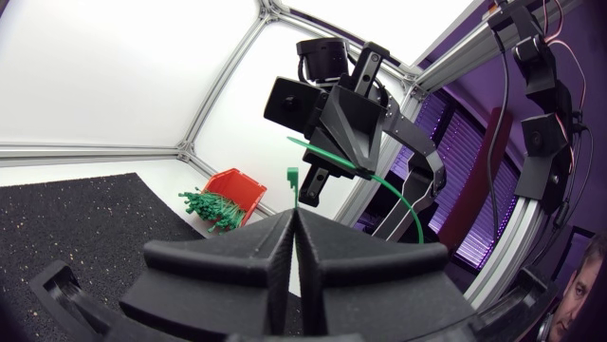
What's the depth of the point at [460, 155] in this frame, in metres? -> Approx. 2.231 metres.
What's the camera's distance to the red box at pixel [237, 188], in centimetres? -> Approx. 71.5 centimetres.
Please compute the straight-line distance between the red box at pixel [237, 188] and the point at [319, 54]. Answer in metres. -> Approx. 0.582 metres.
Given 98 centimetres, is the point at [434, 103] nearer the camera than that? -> No.
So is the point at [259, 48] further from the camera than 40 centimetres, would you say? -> Yes.
